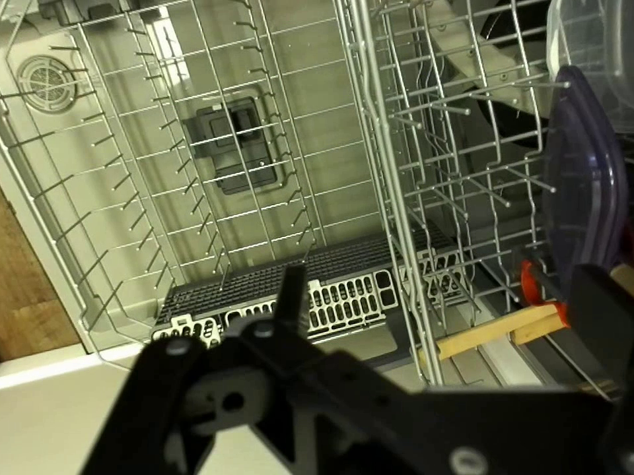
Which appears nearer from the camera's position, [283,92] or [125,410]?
[125,410]

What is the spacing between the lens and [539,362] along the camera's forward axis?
1.749 feet

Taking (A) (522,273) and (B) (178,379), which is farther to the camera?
(A) (522,273)

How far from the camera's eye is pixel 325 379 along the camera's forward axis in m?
0.090

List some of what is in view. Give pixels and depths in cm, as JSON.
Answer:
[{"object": "dark blue lid", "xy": [580, 178], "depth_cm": 33.6}]

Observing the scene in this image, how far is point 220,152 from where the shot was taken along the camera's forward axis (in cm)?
79.5

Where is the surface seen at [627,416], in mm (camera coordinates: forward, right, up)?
(75, 50, -29)

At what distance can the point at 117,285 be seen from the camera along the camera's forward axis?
85.2 centimetres

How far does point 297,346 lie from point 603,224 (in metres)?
0.280

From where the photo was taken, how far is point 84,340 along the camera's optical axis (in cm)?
90.9

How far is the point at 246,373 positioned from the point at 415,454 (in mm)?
52

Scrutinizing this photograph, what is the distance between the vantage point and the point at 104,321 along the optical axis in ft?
2.941

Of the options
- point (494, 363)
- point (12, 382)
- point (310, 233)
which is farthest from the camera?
point (12, 382)

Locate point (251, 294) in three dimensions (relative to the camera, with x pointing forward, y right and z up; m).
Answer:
(0.706, -0.094, -0.082)

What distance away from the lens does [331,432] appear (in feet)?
0.327

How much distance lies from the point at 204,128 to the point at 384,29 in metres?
0.417

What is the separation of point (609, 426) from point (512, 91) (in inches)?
17.91

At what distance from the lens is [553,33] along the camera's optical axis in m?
0.397
